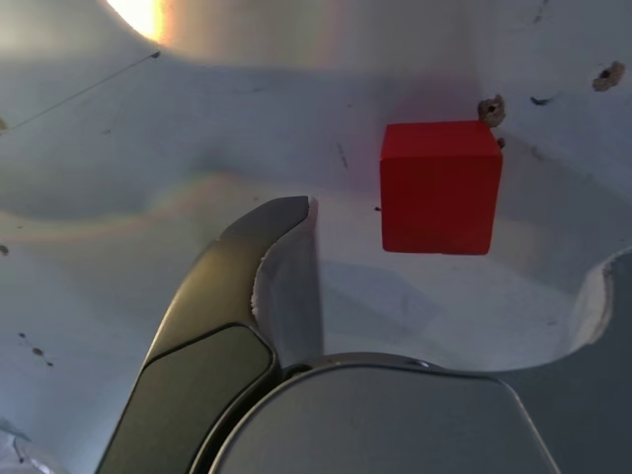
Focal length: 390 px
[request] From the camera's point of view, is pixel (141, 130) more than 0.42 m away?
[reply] No.
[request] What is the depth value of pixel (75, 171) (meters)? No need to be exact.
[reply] 0.22 m.
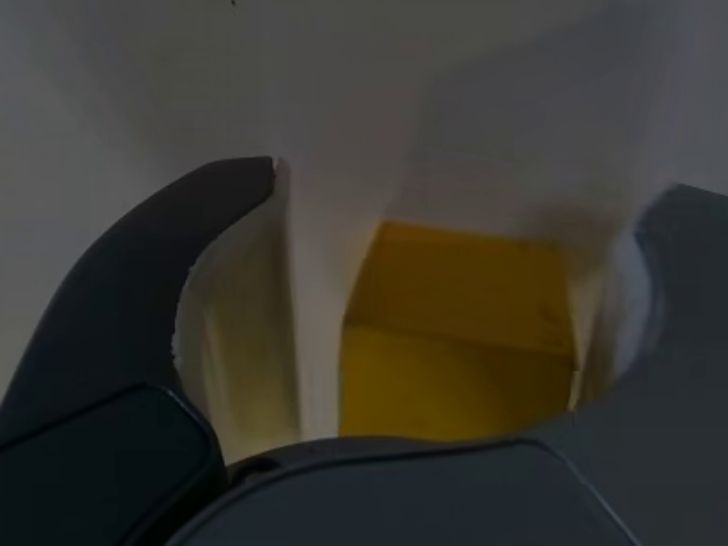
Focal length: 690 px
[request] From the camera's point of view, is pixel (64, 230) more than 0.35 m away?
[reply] No.
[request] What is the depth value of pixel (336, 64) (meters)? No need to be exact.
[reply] 0.14 m.
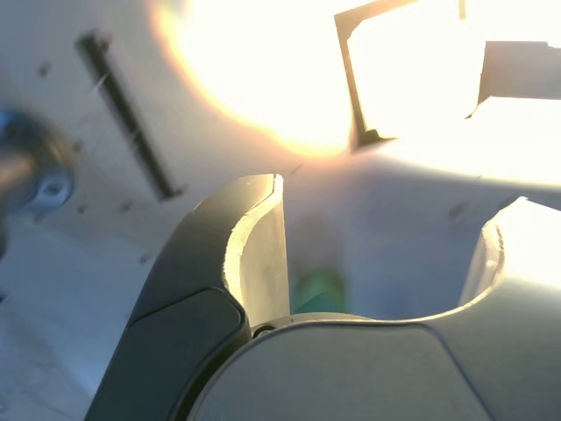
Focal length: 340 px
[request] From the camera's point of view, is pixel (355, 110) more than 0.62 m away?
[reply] No.
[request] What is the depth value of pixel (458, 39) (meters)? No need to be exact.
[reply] 0.24 m.
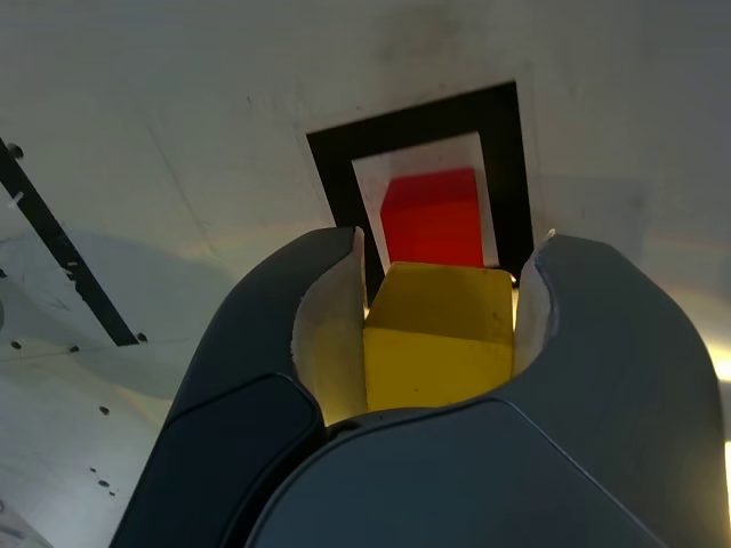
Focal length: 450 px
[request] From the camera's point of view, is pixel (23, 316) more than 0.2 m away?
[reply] Yes.
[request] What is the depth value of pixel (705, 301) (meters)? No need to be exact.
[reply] 0.22 m.
